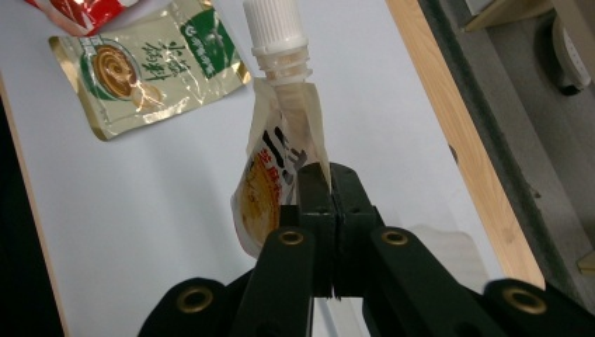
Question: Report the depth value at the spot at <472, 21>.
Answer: 137.3 cm.

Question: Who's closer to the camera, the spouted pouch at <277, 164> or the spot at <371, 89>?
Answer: The spouted pouch at <277, 164>.

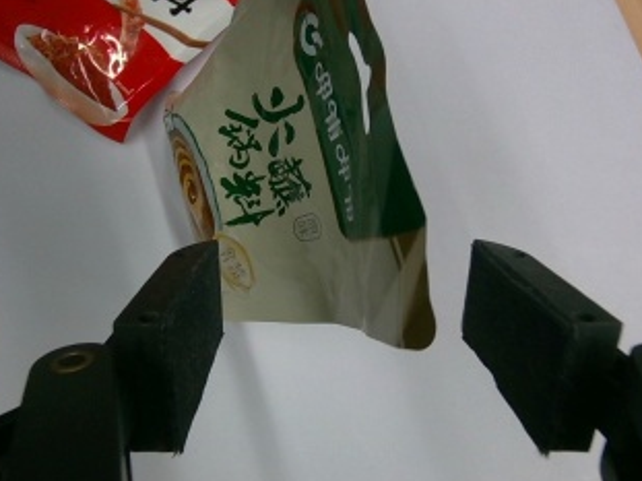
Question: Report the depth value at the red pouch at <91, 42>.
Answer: 25.2 cm.

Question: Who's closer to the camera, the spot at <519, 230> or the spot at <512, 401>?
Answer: The spot at <512, 401>.

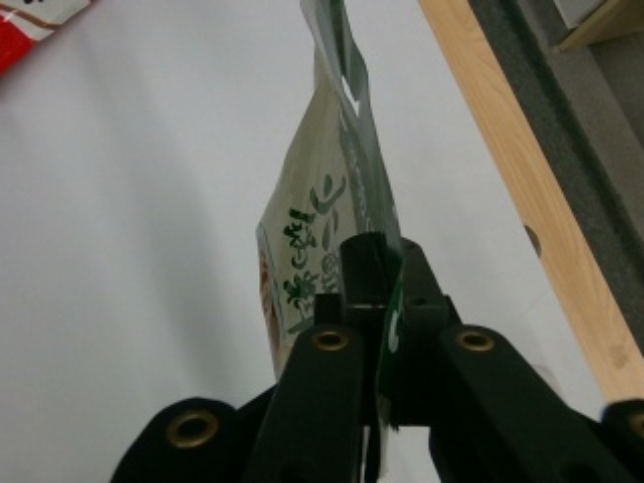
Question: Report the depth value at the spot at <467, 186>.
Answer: 42.5 cm.

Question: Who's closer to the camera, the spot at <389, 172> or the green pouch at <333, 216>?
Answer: The green pouch at <333, 216>.

